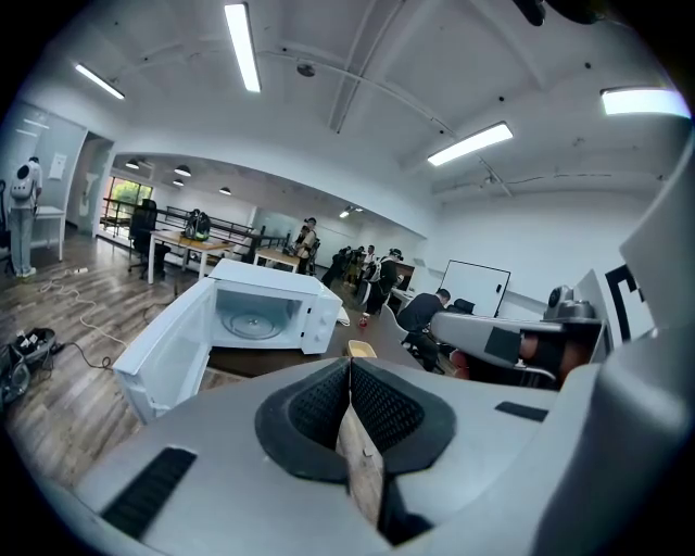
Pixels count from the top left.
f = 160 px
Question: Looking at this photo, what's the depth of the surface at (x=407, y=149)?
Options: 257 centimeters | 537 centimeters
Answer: 257 centimeters

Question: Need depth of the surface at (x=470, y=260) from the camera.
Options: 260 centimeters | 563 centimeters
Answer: 260 centimeters

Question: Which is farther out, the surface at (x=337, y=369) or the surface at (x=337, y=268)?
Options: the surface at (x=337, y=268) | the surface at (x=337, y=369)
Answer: the surface at (x=337, y=268)

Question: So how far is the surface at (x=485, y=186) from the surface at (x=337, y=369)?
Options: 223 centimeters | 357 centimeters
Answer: 357 centimeters

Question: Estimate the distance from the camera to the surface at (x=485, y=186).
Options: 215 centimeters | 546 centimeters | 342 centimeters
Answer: 215 centimeters

